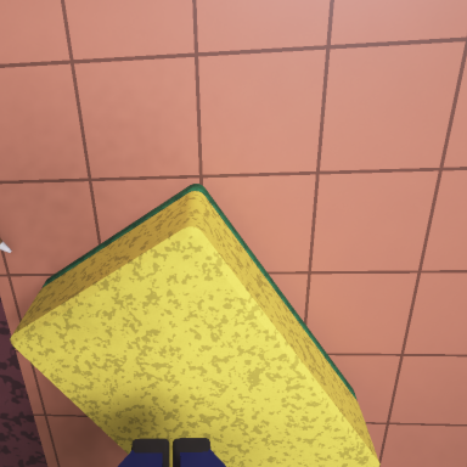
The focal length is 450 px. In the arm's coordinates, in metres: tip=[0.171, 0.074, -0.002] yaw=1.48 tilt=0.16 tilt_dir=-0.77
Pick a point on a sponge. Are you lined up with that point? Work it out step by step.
Sponge: pixel (192, 345)
Going straight down, the gripper lands at: (180, 366)
Offset right in the image: about 0.003 m
Offset up in the image: about 0.009 m
Image right, in the arm's axes = (cos(yaw), sin(yaw)) = (cos(1.48), sin(1.48)) = (0.091, 0.996)
Image up, in the arm's axes = (-sin(yaw), cos(yaw)) = (-0.996, 0.091)
Move = offset right * image right + offset up * image up = 0.003 * (0.091, 0.996) + 0.009 * (-0.996, 0.091) = (-0.009, 0.004) m
Target = tip + move = (0.171, 0.074) + (-0.009, 0.004) = (0.162, 0.078) m
Length of the move = sqrt((-0.009)^2 + 0.004^2) = 0.010 m
Lined up (within 0.02 m)? 0.010 < 0.02, so yes
